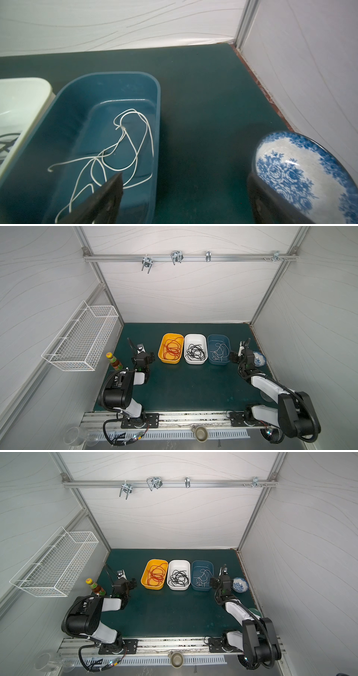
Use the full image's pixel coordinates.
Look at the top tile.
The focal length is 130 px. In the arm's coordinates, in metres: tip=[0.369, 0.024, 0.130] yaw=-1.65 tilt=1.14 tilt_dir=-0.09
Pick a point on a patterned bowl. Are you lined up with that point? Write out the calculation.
Patterned bowl: pixel (302, 174)
Going straight down, the gripper lands at: (182, 196)
Error right in the image: about 0.179 m
Error up in the image: about 0.023 m
Image right, in the arm's axes = (cos(yaw), sin(yaw)) = (cos(-1.65), sin(-1.65)) = (-0.079, -0.997)
Image up, in the arm's axes = (-sin(yaw), cos(yaw)) = (0.997, -0.079)
Move = error right * image right + error up * image up = 0.179 * (-0.079, -0.997) + 0.023 * (0.997, -0.079) = (0.009, -0.180) m
New position = tip + move = (0.369, 0.024) + (0.009, -0.180) = (0.378, -0.156) m
Distance to move = sqrt(0.009^2 + (-0.180)^2) = 0.180 m
Lined up (within 0.02 m)? 0.180 >= 0.02, so no
